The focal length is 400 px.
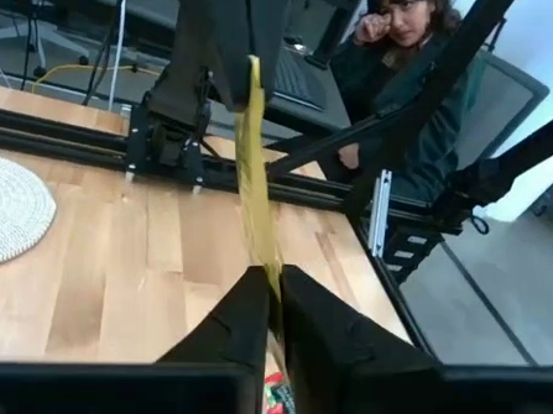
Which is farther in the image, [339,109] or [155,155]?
[339,109]

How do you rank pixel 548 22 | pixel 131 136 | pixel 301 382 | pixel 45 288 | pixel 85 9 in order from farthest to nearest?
pixel 548 22, pixel 85 9, pixel 131 136, pixel 45 288, pixel 301 382

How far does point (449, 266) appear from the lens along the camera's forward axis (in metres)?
2.474

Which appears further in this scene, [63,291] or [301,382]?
[63,291]

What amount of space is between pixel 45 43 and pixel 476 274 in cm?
300.1

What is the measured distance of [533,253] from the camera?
310.7cm

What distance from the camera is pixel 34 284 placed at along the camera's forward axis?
1.306 ft

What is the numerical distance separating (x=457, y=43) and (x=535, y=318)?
2.383 meters

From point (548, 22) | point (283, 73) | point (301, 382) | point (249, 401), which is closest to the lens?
point (249, 401)

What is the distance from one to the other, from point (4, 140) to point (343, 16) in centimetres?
290.5

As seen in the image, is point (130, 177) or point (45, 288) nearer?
point (45, 288)

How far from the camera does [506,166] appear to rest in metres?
0.723

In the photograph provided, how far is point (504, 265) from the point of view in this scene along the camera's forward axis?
9.095ft

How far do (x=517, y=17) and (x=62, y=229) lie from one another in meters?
2.947

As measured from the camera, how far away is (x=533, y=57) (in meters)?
2.513

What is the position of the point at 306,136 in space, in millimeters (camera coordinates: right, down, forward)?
(66, -162, 939)

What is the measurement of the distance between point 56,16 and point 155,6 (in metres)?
2.055

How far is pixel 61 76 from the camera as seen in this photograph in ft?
7.397

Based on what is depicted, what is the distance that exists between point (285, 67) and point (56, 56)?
1992 mm

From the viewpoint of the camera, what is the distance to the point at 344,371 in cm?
6.2

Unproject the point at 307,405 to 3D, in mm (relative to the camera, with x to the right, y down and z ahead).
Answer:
(6, 40, 81)

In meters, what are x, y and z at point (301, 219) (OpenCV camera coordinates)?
(0.041, 0.022, 0.703)

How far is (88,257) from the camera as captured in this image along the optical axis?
45.4 cm
